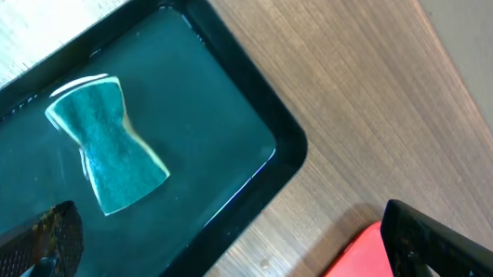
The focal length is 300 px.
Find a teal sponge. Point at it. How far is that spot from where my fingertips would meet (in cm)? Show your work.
Where the fingertips would meet: at (229, 217), depth ≈ 9.5 cm
Teal sponge: at (111, 156), depth ≈ 21.4 cm
Ahead = object depth - fingertip depth = 21.4 - 9.5 = 11.9 cm
Right of the fingertips ≈ -8.5 cm
Down from the fingertips ≈ -0.1 cm
Distance = √(ahead² + right² + down²) = √(11.9² + (-8.5)² + (-0.1)²) = 14.6 cm
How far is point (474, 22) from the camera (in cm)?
40.0
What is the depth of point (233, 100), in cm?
27.9
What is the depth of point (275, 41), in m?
0.30
